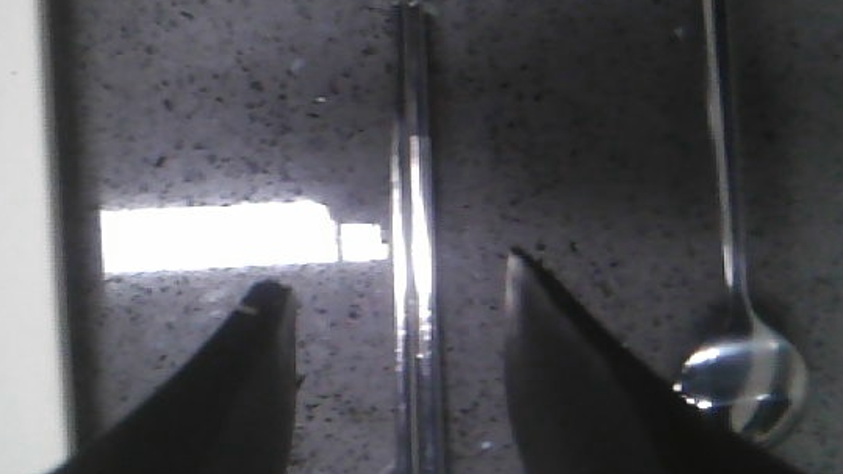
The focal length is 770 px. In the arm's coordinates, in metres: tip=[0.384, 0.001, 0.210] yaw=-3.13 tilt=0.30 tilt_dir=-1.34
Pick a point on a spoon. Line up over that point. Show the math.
Spoon: at (743, 377)
Spot straight below the gripper: (429, 216)
Offset right in the picture: about 0.085 m
Offset up in the picture: about -0.046 m
Picture right, in the arm's axes = (cos(yaw), sin(yaw)) = (cos(-3.13), sin(-3.13)) = (-1.000, -0.012)
Picture up, in the arm's axes = (-sin(yaw), cos(yaw)) = (0.012, -1.000)
Move = offset right * picture right + offset up * picture up = 0.085 * (-1.000, -0.012) + (-0.046) * (0.012, -1.000) = (-0.086, 0.045) m
Target = tip + move = (0.384, 0.001) + (-0.086, 0.045) = (0.298, 0.046) m
Length of the move = sqrt((-0.086)^2 + 0.045^2) = 0.097 m
Lined up to begin with (within 0.02 m)? 0.097 >= 0.02, so no
